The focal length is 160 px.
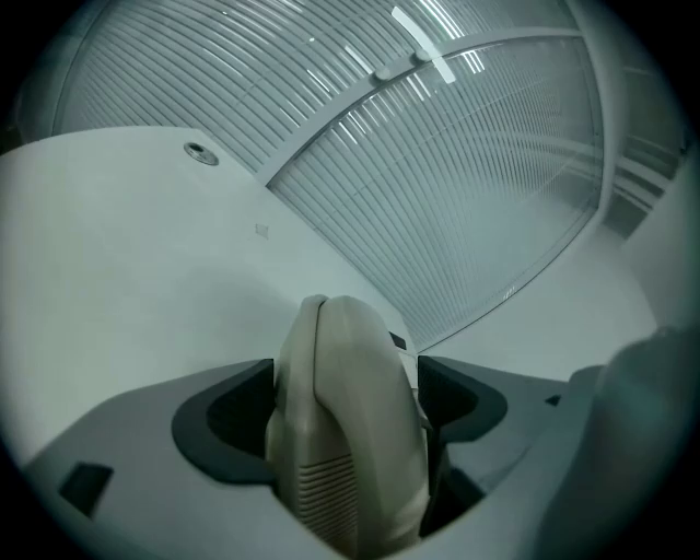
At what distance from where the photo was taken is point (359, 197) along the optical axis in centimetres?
39.1

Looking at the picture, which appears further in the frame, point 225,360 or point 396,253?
point 396,253

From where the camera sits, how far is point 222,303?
126mm

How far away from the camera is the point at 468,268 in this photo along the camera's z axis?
577 millimetres

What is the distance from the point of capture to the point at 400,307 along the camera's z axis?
67.8cm

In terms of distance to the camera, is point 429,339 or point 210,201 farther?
point 429,339

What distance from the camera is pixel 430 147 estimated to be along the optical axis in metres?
0.318

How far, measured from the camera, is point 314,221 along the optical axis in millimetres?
417

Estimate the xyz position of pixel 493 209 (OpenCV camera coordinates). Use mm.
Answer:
(481, -236, 425)

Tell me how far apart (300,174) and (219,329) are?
36.7cm

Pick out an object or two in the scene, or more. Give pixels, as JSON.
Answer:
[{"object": "rounded handset", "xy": [350, 439]}]

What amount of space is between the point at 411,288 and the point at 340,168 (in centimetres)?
47.3

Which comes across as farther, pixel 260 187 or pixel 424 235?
pixel 424 235

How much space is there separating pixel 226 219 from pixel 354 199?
0.983 feet

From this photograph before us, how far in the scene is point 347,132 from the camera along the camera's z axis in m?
0.293

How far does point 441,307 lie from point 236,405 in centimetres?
81.9

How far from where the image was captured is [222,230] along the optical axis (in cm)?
16.8

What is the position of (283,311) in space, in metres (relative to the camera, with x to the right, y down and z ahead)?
(-0.079, 0.038, 0.187)
